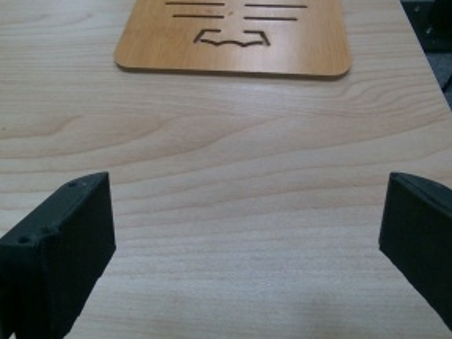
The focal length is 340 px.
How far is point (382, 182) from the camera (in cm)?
15.5
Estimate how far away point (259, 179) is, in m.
0.158
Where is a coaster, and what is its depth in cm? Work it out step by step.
Pixel: (255, 27)
Opposite edges: (126, 29), (344, 29)
Apparent size = 344 - 126 = 218 px
Actual size ≈ 13.9 cm
Distance from the camera = focal length × actual size / apparent size = 340 × 13.9 / 218 = 21.7 cm
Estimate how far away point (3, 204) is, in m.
0.155
